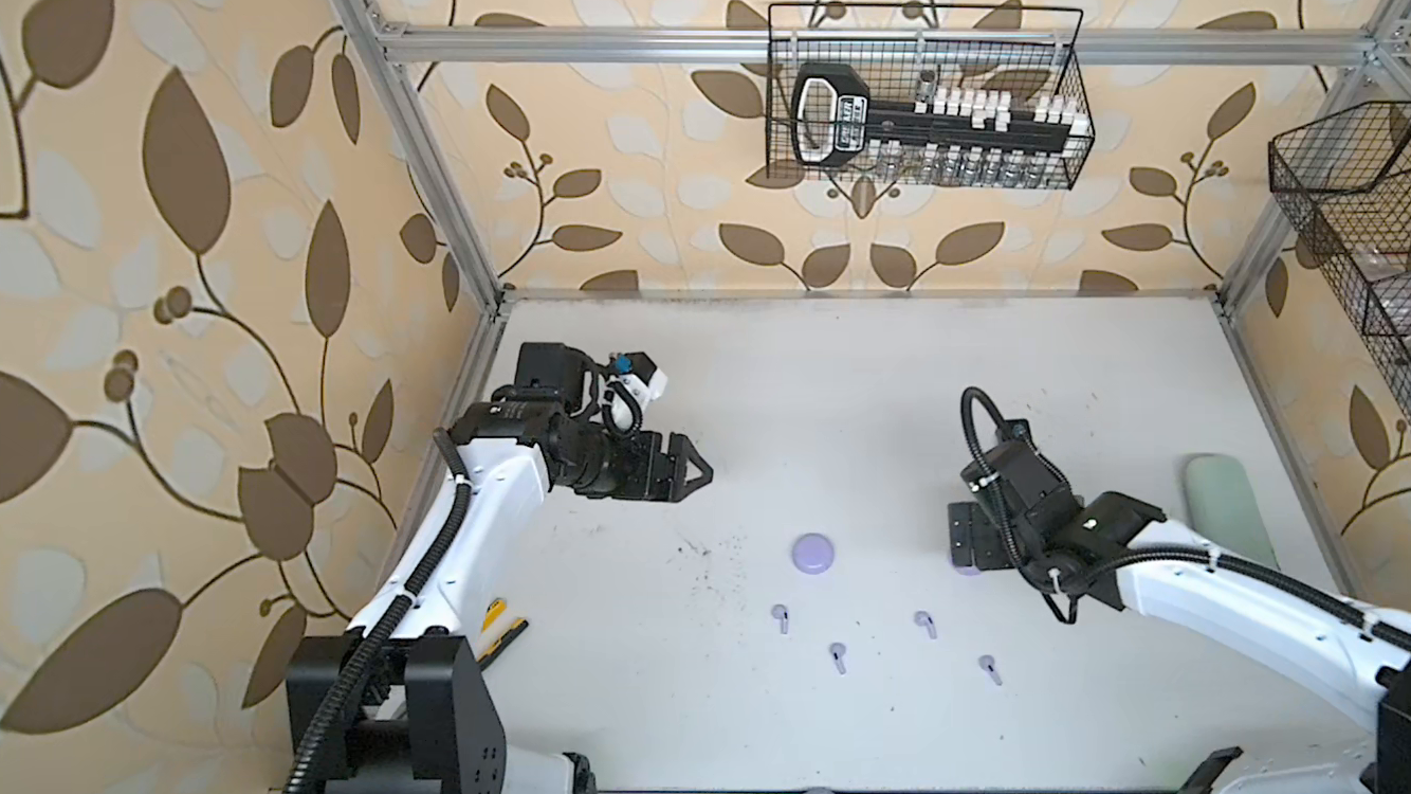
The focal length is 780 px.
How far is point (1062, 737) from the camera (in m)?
0.833
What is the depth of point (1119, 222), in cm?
116.0
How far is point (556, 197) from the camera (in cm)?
112.8
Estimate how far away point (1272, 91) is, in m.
0.990
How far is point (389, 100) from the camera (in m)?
0.978
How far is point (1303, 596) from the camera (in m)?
0.496
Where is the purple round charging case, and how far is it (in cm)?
(812, 553), 94.1 cm
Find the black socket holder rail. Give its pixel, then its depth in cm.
(838, 119), 85.0 cm
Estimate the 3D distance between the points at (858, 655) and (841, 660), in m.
0.020
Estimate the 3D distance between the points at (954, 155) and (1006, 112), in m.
0.078
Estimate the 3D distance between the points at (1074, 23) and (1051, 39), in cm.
3.2
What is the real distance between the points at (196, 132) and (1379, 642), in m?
0.997
